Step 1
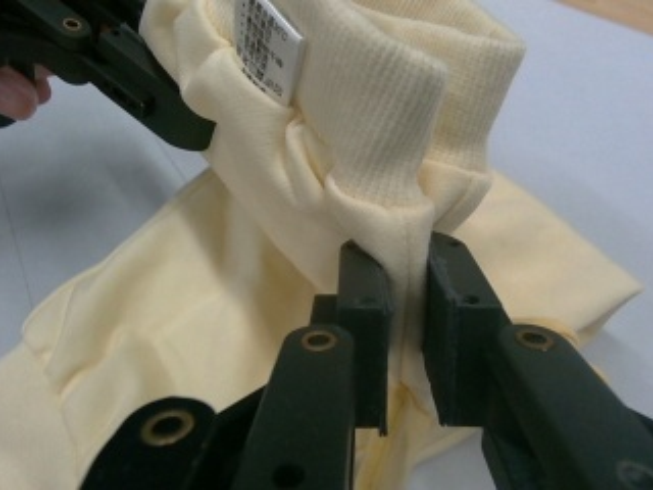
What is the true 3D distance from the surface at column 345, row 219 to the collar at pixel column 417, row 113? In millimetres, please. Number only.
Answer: 25
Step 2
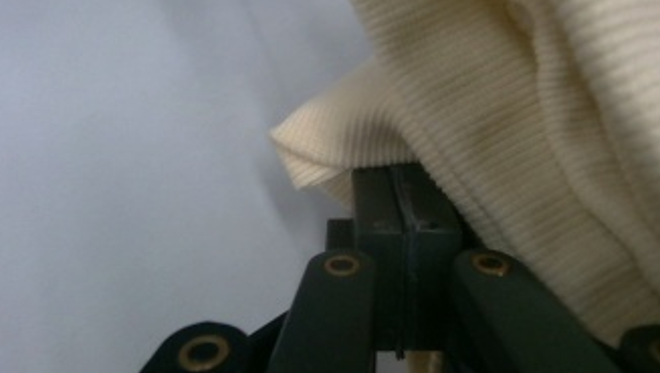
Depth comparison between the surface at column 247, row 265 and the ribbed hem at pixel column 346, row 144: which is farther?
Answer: surface at column 247, row 265
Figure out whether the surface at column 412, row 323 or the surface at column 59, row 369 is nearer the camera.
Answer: surface at column 412, row 323
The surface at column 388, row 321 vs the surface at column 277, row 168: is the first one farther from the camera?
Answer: no
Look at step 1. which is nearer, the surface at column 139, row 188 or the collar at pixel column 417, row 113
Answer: collar at pixel column 417, row 113
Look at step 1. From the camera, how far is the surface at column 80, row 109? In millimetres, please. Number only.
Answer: 324
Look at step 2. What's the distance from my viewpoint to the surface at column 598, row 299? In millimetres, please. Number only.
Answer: 71
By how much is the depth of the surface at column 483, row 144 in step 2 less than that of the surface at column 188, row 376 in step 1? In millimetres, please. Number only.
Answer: 86
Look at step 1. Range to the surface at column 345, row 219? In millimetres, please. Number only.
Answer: 91
